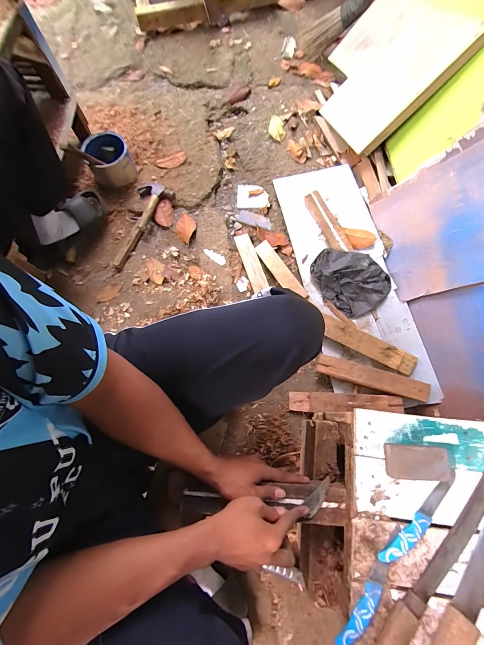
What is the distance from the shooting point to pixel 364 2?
42.85 inches

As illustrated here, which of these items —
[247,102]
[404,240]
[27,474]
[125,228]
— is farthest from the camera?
[247,102]

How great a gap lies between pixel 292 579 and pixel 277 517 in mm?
440

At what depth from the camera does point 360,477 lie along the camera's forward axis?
0.452 meters

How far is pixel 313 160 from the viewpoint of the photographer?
1.086m

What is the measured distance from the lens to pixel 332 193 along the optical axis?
0.998 meters

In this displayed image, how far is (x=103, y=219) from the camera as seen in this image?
0.987 meters

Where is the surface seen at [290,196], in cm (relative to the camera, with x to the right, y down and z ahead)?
(18.0, -46.4, 101.3)

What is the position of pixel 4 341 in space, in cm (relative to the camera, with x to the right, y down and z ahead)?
(-17.4, 1.4, 20.1)

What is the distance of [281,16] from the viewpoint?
4.582 ft

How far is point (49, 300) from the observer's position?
25.3 cm

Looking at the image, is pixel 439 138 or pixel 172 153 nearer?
pixel 439 138

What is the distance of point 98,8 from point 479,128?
1.692m

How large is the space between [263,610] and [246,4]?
2.329 meters

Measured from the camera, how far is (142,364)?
0.380 metres

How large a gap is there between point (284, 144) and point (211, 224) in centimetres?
46.9

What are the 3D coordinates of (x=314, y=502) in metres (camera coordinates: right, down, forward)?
(0.124, 0.308, 0.470)

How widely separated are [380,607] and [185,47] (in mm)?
1945

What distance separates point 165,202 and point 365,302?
2.602 ft

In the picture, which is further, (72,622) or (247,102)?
(247,102)

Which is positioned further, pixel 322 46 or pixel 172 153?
pixel 322 46

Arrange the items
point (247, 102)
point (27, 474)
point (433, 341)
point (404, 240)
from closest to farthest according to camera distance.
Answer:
point (27, 474), point (433, 341), point (404, 240), point (247, 102)

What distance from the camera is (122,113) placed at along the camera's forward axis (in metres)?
1.128
